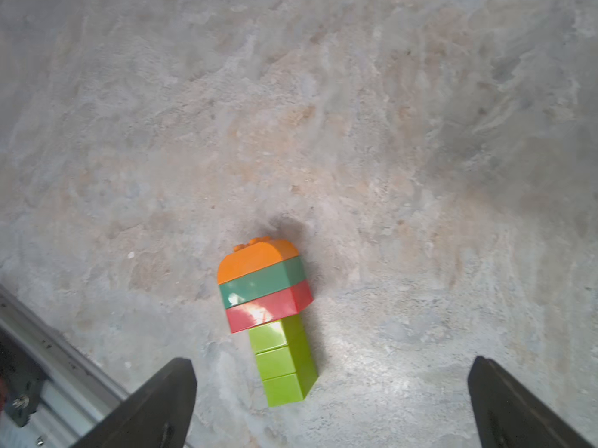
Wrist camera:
the lime-green block at (x=269, y=336) left-right offset relative to the gripper: left by 4.8 centimetres
the lime-green block at (x=269, y=336) forward offset from fingertips along the gripper's pointing direction: 9.6 centimetres
